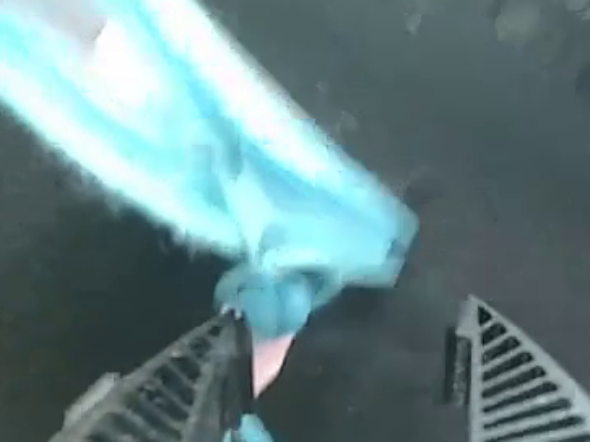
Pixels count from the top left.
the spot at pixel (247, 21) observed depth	380 mm
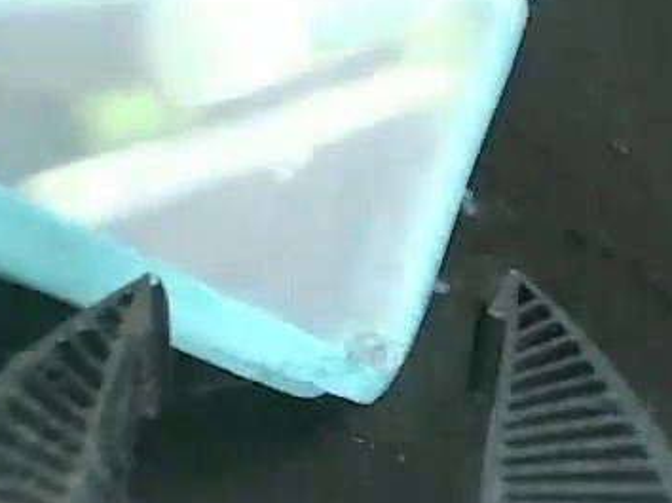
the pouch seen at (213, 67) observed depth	236 mm
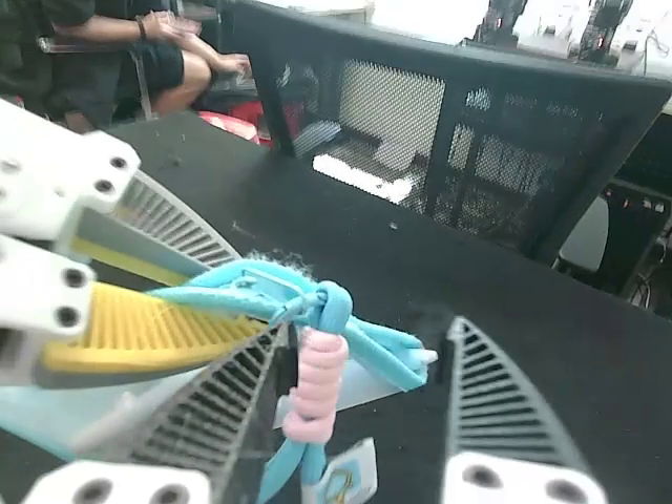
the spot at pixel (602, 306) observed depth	445 mm
